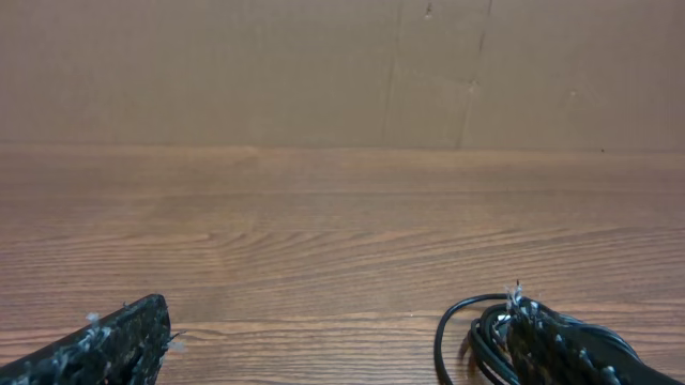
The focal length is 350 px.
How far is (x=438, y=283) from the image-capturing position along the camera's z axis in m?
0.34

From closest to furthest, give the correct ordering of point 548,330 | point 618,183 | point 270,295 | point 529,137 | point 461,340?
point 548,330, point 461,340, point 270,295, point 618,183, point 529,137

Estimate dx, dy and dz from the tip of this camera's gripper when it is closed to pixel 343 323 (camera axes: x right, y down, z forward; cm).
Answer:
(0.1, 7.7, 19.9)

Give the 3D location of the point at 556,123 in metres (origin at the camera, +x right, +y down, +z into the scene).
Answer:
(0.399, -0.131, 0.649)

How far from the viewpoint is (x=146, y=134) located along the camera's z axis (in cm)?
57.6

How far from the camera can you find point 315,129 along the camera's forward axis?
60.5cm

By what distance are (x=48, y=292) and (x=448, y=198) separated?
0.45 metres

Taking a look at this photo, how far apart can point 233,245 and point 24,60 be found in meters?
0.45

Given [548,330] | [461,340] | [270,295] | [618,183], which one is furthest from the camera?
[618,183]

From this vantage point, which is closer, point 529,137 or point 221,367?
point 221,367

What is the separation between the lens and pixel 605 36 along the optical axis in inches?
22.80

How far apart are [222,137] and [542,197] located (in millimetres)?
514

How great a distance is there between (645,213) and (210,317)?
0.57 m

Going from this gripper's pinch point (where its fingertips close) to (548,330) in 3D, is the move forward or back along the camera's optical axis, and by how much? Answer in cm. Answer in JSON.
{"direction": "back", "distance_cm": 1.7}

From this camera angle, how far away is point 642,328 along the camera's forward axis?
30.8cm

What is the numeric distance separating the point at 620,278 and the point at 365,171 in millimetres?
338

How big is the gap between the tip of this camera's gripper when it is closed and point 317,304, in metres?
0.23

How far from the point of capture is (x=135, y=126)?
56.9 centimetres

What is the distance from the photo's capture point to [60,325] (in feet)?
0.91

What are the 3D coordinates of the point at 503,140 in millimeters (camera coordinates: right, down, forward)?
(302, -99, 655)

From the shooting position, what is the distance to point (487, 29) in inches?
21.82

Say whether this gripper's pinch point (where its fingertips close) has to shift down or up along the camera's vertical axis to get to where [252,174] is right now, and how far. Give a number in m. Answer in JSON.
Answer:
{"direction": "up", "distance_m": 0.061}

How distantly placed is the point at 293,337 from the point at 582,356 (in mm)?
245

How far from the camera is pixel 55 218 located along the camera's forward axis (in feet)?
1.30

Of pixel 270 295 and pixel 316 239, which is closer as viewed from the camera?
pixel 270 295

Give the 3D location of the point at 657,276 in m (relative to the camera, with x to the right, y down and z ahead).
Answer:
(0.337, 0.090, 0.370)

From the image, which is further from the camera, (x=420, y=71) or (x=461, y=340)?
(x=420, y=71)
